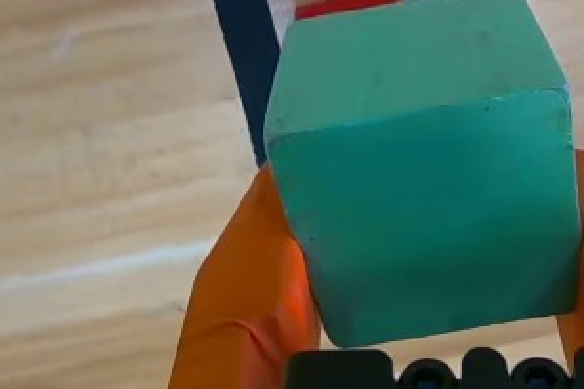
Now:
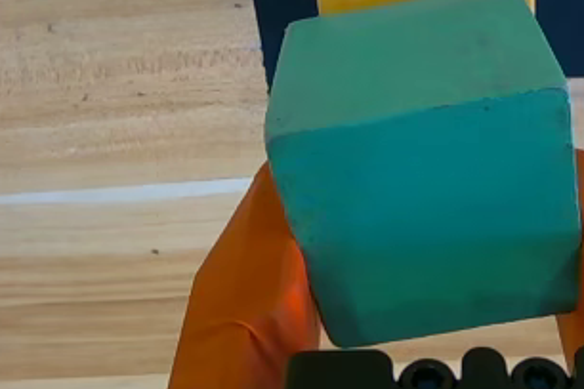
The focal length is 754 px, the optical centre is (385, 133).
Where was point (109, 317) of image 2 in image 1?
[136, 367]
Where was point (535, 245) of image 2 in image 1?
moved
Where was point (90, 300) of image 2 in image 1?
[120, 354]
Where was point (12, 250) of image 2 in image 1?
[53, 319]
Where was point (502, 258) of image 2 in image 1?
moved
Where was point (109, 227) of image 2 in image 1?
[135, 288]
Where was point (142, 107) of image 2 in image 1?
[159, 185]
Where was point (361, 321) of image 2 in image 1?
on the gripper
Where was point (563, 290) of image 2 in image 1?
on the gripper
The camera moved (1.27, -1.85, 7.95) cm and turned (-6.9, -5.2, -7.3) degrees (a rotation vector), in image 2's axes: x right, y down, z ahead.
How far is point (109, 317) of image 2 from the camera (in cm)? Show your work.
Match in image 1: (136, 367)
Lens distortion: small
With the camera's turn undone = (136, 367) rotated by (6.9, 5.2, 7.3) degrees = (195, 239)
Parallax in x = 195 - 109 = 86 px
Pixels from centre = 195 - 385 = -190 px
Depth = (focal length * move right - pixels from centre * move ahead) / parallax = (754 * 1.27 - (-190) * 7.95) / 86 = (957.58 - (-1510.5)) / 86 = 2468.08 / 86 = 28.7 cm
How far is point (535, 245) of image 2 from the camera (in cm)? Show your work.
Match in image 1: it moved, so can't triangulate
Depth by eye ≈ 11.4 cm
